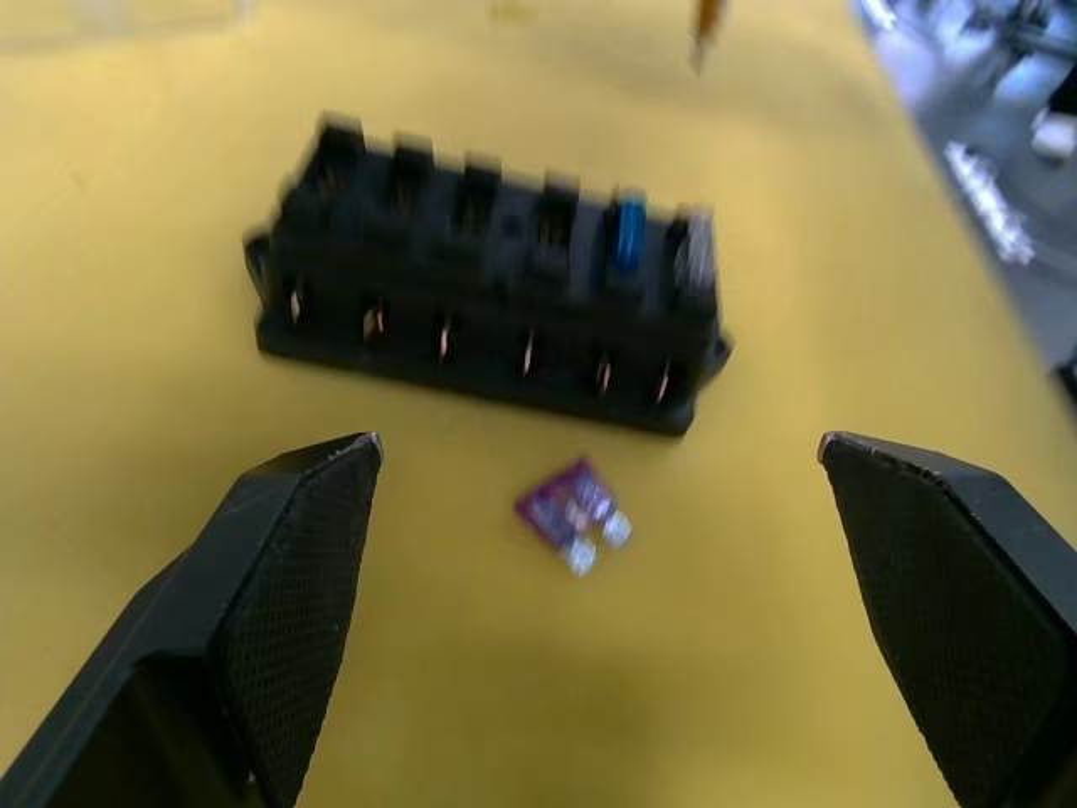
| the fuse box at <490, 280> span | 8.9 centimetres. |
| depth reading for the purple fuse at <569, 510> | 12.9 centimetres. |
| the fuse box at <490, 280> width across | 5.0 centimetres. |
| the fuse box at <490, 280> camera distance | 12.8 centimetres. |
